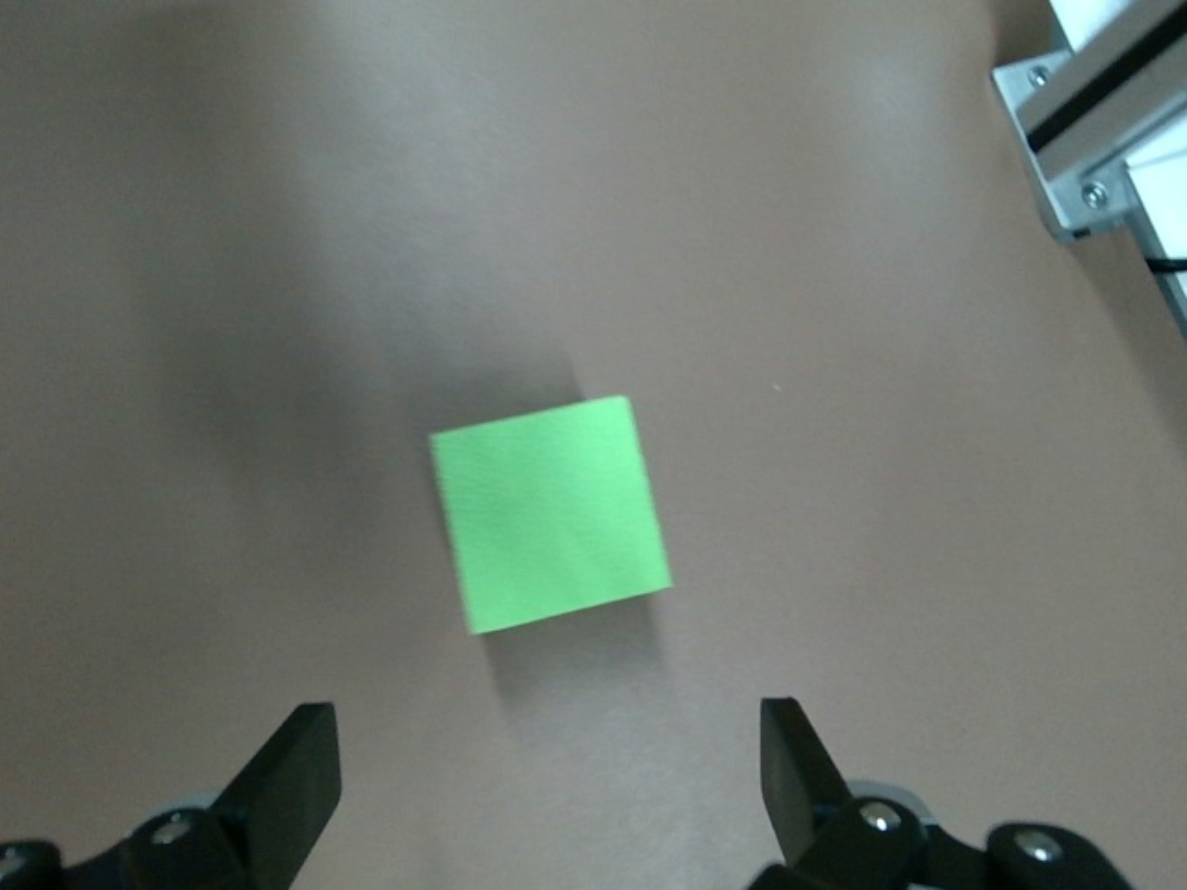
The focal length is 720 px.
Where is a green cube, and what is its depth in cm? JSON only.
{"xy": [548, 514], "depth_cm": 21.4}
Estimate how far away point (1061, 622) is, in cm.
28.8
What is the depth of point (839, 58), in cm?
31.9
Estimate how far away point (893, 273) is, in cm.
30.5
